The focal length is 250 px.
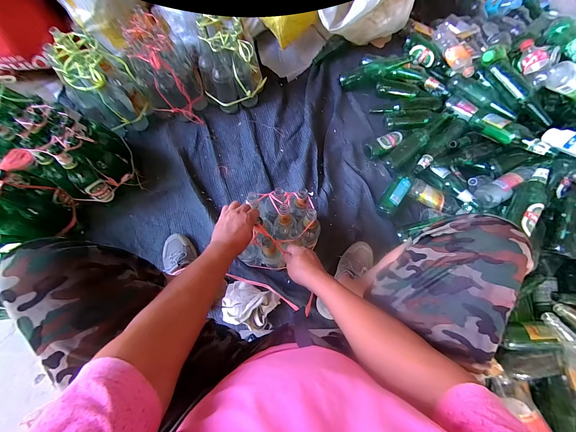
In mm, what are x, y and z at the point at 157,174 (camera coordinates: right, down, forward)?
(-477, -151, 901)

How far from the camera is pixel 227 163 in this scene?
918 mm

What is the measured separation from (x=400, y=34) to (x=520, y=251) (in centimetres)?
112.3

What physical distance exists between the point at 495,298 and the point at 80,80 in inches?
46.71

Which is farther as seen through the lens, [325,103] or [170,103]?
[325,103]

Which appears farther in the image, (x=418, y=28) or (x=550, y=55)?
(x=418, y=28)

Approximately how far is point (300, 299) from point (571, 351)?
669mm

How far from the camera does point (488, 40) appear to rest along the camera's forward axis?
37.31 inches

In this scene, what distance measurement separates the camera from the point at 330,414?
22.6 cm

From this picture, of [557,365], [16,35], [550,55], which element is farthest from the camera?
[16,35]

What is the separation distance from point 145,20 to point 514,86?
1.215 metres

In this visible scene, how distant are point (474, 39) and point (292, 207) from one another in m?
1.011

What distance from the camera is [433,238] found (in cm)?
42.7

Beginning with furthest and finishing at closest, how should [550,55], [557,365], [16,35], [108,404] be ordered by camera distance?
[16,35] → [550,55] → [557,365] → [108,404]

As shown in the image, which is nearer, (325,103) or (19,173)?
(19,173)

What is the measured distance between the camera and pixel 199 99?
95.7 cm

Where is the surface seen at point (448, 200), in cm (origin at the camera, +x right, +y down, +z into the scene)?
(55.8, -5.5, 85.7)

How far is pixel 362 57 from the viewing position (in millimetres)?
1054

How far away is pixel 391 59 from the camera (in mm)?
974

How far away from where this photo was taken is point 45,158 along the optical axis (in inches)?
26.61

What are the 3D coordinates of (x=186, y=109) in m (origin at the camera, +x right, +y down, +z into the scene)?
(-0.375, -0.394, 0.914)

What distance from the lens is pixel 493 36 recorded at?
0.949 m

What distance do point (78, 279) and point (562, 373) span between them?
43.48 inches
